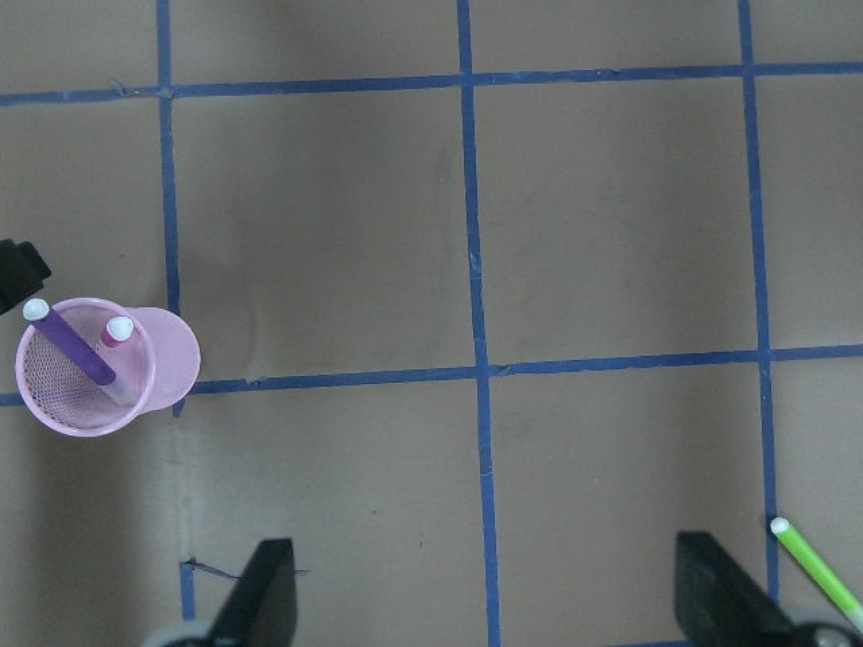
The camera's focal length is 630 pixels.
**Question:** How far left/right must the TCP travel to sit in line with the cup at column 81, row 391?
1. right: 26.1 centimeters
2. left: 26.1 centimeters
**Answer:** 2

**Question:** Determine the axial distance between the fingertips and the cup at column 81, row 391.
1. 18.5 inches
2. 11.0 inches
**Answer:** 2

